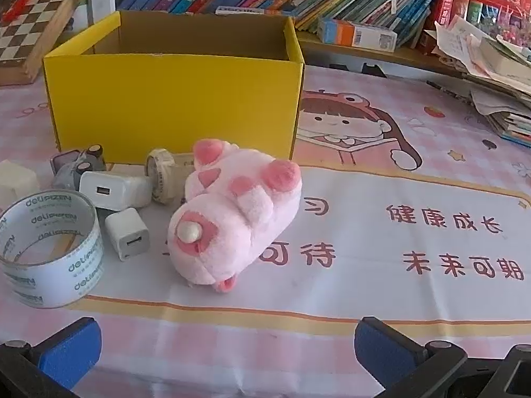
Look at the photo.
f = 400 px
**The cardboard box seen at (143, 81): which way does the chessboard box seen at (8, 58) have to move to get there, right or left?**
right

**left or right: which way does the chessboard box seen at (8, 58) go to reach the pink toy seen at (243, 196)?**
right

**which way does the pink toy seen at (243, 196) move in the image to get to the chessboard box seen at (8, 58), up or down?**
up

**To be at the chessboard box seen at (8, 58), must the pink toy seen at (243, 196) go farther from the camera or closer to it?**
farther

